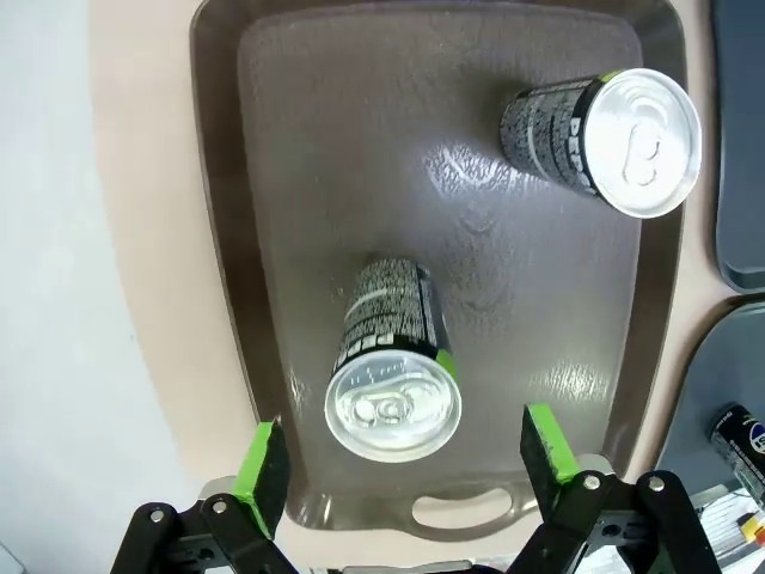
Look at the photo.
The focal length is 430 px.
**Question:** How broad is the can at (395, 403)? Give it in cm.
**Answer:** roughly 4.4 centimetres

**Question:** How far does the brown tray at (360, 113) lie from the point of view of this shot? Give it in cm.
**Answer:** roughly 23.0 centimetres

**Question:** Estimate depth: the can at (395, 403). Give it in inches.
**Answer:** roughly 6.2 inches

